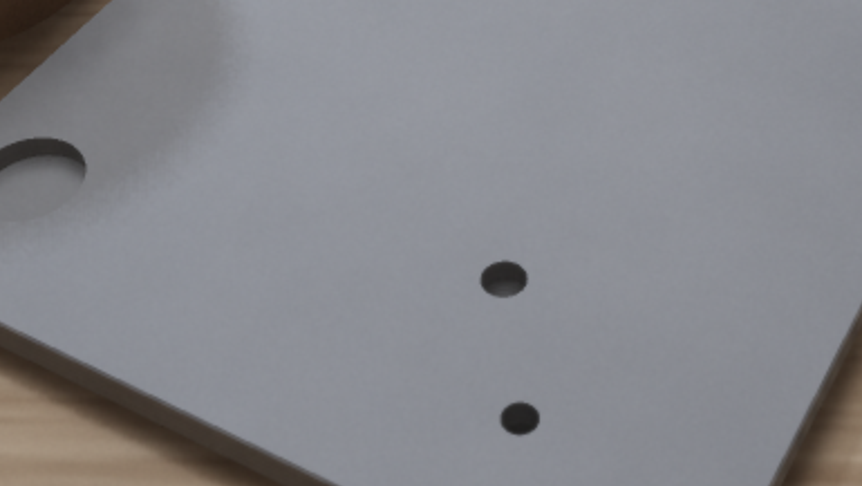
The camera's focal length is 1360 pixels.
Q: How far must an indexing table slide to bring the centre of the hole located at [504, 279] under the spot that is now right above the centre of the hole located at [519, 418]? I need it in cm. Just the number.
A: 3.0
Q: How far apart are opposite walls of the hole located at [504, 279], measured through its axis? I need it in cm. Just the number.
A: 0.8
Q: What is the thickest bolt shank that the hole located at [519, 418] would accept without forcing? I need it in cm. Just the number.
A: 0.7
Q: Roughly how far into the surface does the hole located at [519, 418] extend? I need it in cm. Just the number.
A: 0.6
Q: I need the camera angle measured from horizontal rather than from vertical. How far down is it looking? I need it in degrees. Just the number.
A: 48
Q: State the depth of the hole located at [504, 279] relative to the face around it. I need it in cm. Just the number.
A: 0.5
